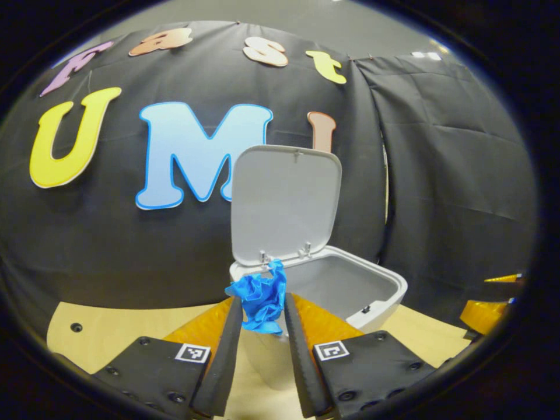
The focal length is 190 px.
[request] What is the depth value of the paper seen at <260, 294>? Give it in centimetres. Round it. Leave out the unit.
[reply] 13
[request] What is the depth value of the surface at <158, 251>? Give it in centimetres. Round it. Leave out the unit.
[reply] 39
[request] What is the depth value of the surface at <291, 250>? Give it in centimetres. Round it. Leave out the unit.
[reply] 33
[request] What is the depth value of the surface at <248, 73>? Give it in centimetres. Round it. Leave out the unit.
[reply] 44
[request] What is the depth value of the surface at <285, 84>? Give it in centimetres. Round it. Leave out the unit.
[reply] 52
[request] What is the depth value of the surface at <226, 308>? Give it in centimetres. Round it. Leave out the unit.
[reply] 11
